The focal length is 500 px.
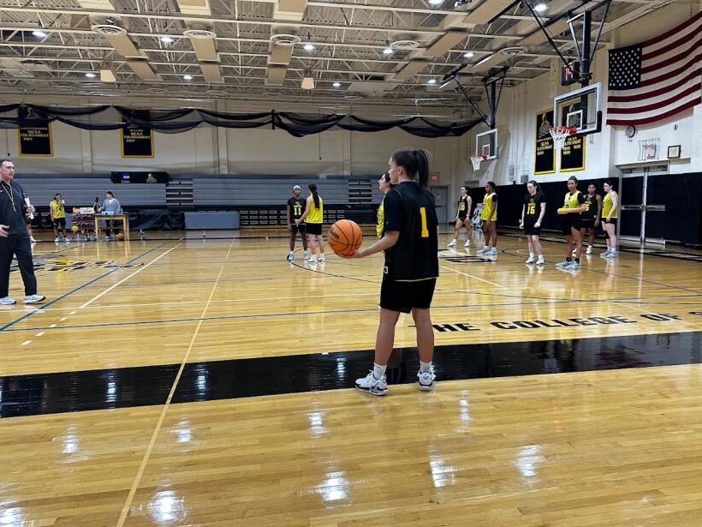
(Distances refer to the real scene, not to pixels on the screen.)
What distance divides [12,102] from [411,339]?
2344cm

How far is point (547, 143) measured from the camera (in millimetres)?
18015

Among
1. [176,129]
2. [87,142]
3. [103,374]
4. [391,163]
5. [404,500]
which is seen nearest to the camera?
[404,500]

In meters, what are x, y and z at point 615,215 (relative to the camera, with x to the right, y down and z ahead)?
(5.80, -1.05, 11.02)

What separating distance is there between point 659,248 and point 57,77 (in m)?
21.0

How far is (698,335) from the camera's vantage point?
4.61 m

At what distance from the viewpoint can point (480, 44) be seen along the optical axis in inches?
598

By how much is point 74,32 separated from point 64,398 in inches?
533

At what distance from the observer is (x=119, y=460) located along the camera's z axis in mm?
2453

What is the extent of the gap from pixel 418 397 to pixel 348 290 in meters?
4.02

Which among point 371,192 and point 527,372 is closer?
point 527,372

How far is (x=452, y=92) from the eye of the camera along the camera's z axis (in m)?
22.1

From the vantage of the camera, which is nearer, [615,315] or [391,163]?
[391,163]

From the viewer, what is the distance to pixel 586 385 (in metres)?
3.42

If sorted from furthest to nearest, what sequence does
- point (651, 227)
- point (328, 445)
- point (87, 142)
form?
point (87, 142), point (651, 227), point (328, 445)

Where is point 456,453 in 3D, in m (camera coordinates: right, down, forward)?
(0.52, 0.94, 2.49)

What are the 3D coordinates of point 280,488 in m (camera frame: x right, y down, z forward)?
(-0.31, 0.98, 2.20)

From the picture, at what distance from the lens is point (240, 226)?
23178 mm

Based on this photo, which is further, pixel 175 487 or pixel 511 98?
pixel 511 98

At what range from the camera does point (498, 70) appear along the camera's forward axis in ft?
57.6

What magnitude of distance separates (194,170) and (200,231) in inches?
138

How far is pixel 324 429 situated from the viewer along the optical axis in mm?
2775

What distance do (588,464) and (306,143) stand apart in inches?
899
